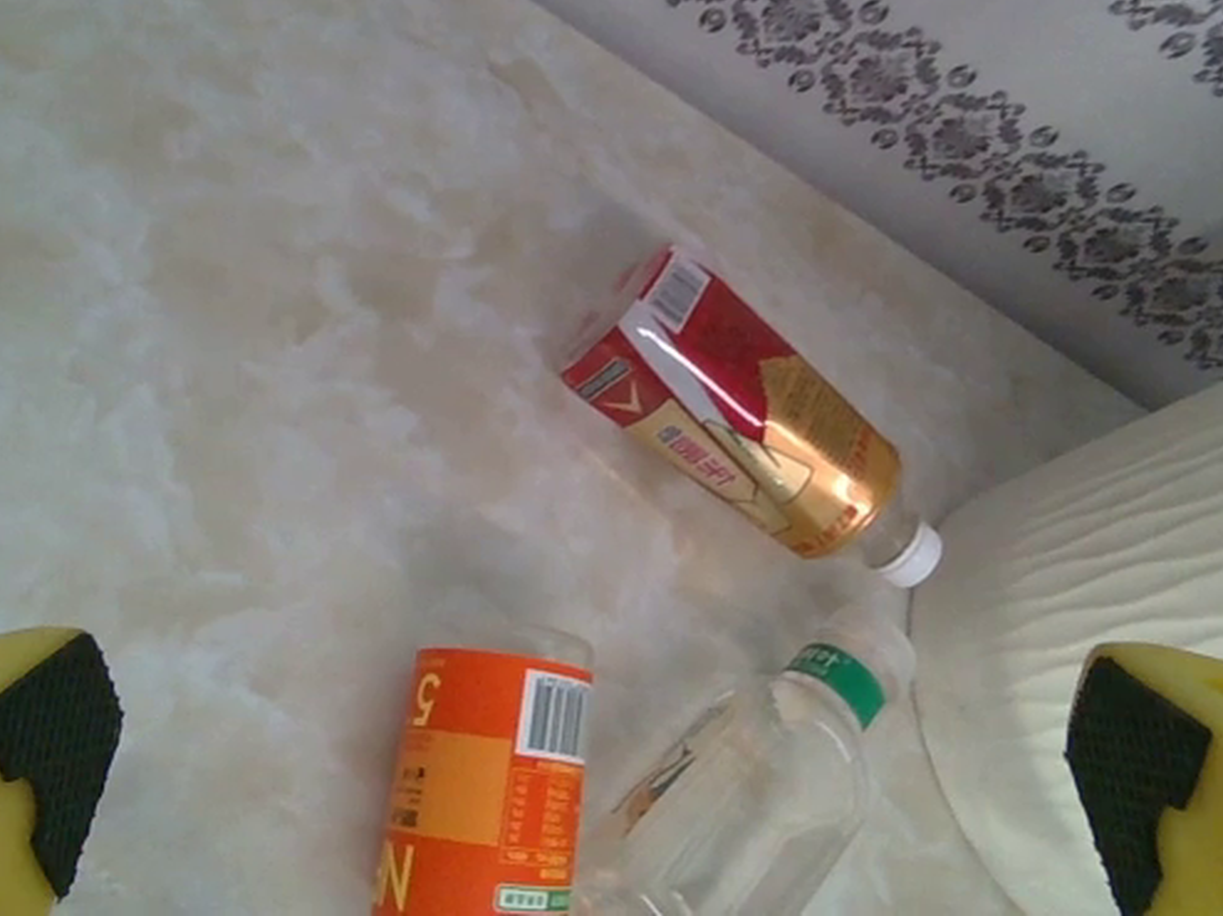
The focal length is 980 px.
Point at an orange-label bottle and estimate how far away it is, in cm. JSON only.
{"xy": [486, 790], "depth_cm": 27.7}
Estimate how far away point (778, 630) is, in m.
0.421
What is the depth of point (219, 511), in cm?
33.1
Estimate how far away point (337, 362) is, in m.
0.375
